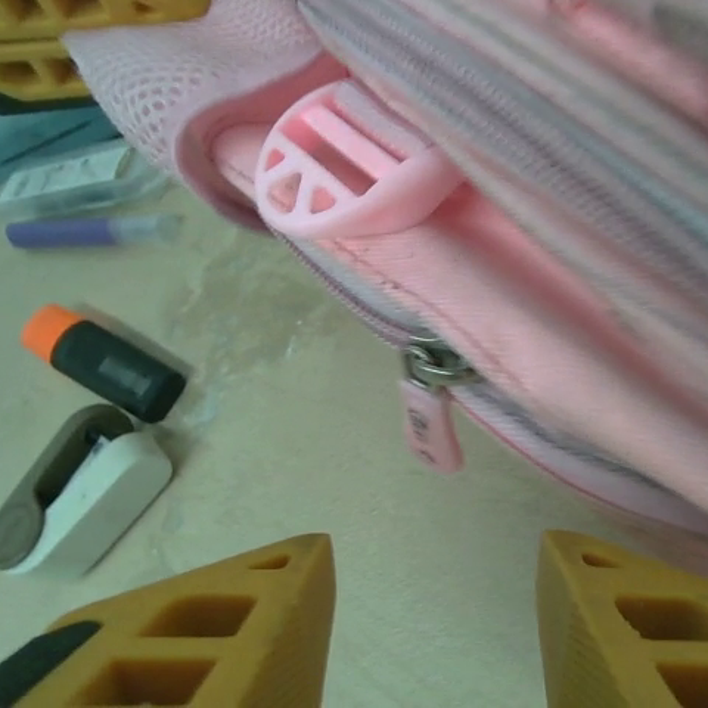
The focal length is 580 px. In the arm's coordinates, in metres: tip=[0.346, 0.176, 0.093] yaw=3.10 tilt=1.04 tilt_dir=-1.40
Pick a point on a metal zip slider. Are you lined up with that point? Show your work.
Metal zip slider: at (434, 368)
Where the gripper would land if lowered straight down: (539, 614)
Gap right in the picture ≈ 0.003 m
Gap up in the picture ≈ 0.029 m
Picture right, in the arm's axes = (cos(yaw), sin(yaw)) = (cos(3.10), sin(3.10)) = (-0.999, 0.042)
Picture up, in the arm's axes = (-sin(yaw), cos(yaw)) = (-0.042, -0.999)
Move = gap right × picture right + gap up × picture up = 0.003 × (-0.999, 0.042) + 0.029 × (-0.042, -0.999) = (-0.004, -0.029) m
Goal = tip + move = (0.346, 0.176) + (-0.004, -0.029) = (0.342, 0.147) m
Distance to move = √((-0.004)² + (-0.029)²) = 0.029 m
Lined up (within 0.02 m)? 0.029 ≥ 0.02, so no
